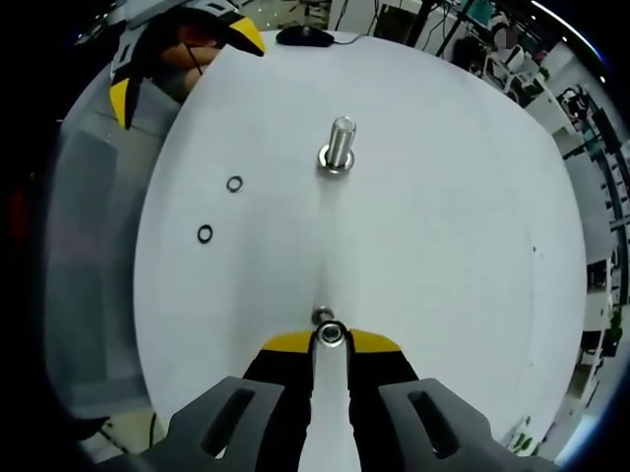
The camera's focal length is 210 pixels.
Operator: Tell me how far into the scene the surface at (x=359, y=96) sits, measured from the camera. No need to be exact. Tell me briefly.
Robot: Around 235 mm.
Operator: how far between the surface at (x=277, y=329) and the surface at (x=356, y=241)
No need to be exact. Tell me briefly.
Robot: It comes to 110 mm.
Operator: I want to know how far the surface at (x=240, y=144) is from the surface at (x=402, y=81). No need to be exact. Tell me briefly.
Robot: Looks like 280 mm.
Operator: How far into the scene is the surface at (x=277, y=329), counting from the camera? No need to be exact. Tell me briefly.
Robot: Somewhere near 172 mm.
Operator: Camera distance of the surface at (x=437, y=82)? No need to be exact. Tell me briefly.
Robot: It's about 271 mm away.
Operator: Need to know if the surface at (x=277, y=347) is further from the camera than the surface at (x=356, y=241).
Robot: No
